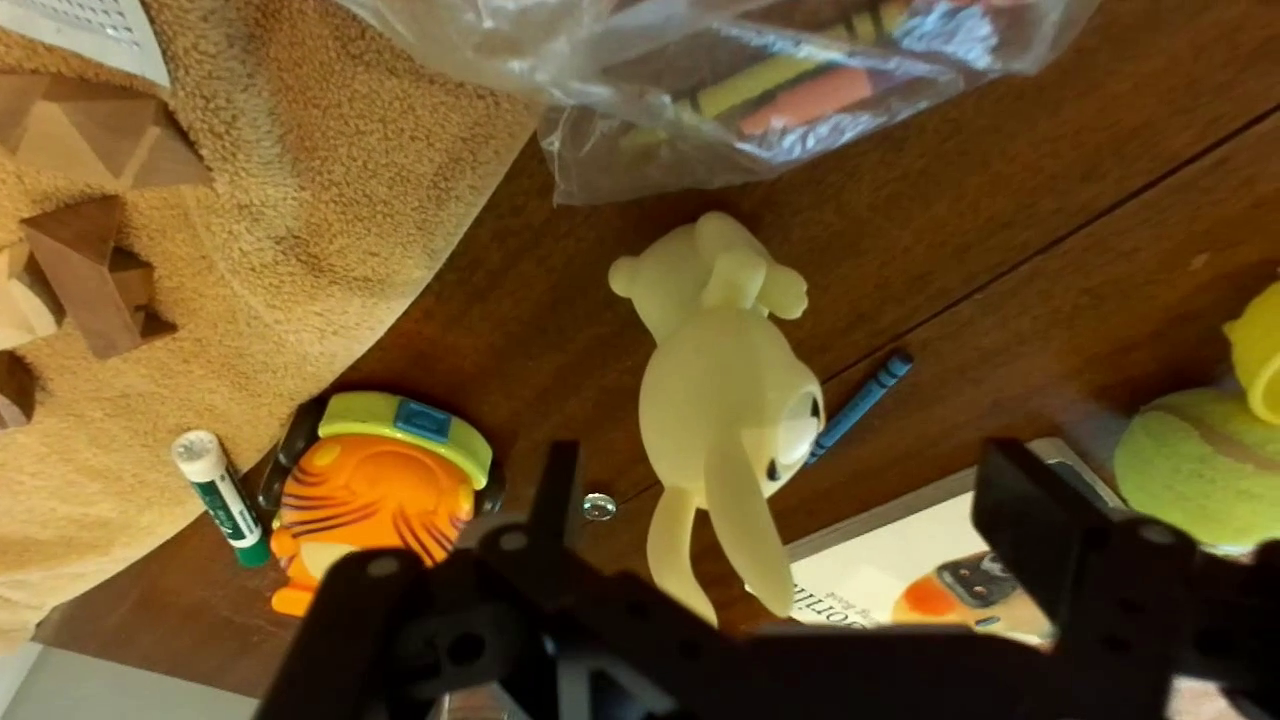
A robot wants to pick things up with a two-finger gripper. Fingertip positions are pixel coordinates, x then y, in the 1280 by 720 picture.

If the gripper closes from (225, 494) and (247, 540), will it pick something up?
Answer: No

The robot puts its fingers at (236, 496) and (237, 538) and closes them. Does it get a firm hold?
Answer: No

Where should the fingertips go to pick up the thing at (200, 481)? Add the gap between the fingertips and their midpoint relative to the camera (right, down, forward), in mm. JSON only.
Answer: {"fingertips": [[193, 498], [264, 505]], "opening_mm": 35, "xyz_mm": [-207, 68, 365]}

